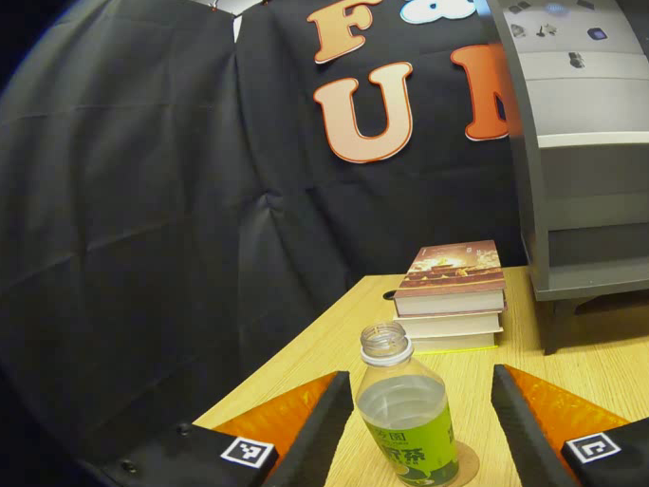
Input: Estimate the camera's range to the spot at pixel <284, 363>. Report lengths in inches.
Output: 20 in
Input: The spot at pixel <370, 380> is how far from the camera? Report lengths in inches.
Output: 6 in
Input: Determine whether the spot at pixel <440, 68> is positioned at a distance of less than 40 in from the camera.
Output: yes
Input: Could you figure out which of the spot at pixel <353, 65> and the spot at pixel <456, 122> is farther away?
Output: the spot at pixel <353, 65>
Input: Q: distance between the spot at pixel <456, 122> and the spot at pixel <230, 336>? Report lengths in inches.
Output: 36 in
Input: How far is the spot at pixel <230, 336> from where the picture was taken? Report lengths in inches.
Output: 33 in
Input: Are the camera and the spot at pixel <237, 60> separated by more than 22 in?
Output: yes
